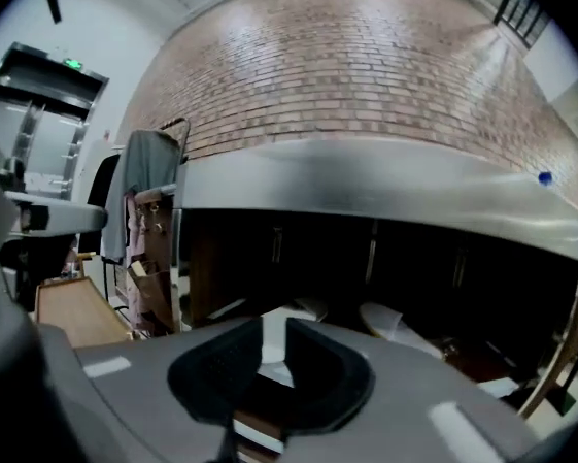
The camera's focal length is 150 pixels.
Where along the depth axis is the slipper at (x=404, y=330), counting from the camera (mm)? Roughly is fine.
approximately 252 mm
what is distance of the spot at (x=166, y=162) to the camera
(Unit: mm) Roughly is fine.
approximately 582 mm
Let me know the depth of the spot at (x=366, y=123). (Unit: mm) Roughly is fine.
approximately 568 mm
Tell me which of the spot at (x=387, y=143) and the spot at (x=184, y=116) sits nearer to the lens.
the spot at (x=387, y=143)
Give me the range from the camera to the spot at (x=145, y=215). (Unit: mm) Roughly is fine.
approximately 307 mm
